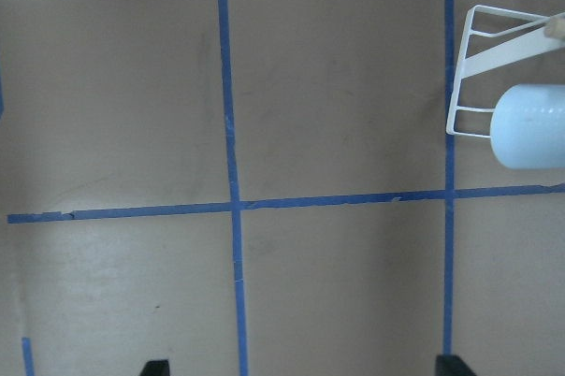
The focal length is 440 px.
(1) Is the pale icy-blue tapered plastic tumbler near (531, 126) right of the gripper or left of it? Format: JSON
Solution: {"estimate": "right"}
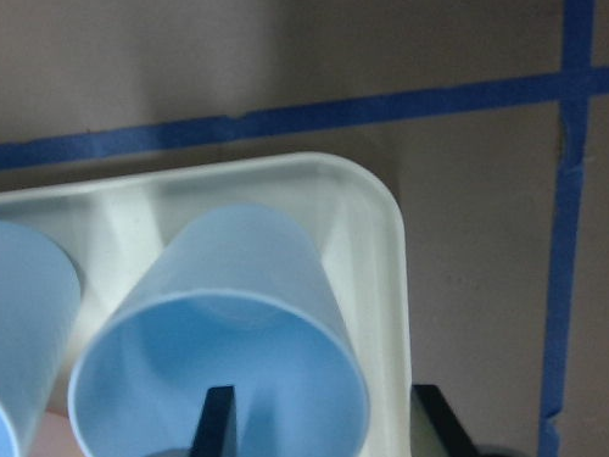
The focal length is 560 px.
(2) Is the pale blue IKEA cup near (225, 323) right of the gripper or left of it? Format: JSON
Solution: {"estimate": "left"}
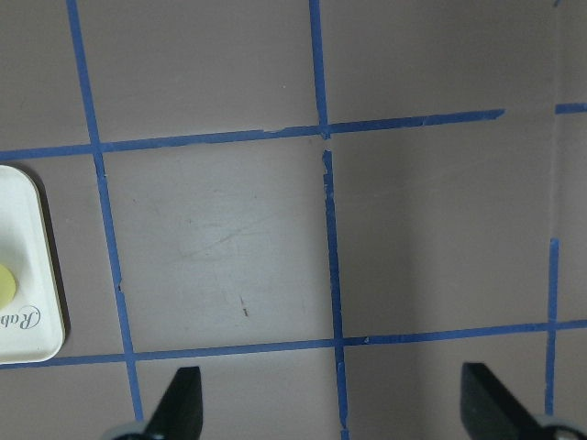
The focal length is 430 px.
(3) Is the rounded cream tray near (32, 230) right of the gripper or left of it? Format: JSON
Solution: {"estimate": "left"}
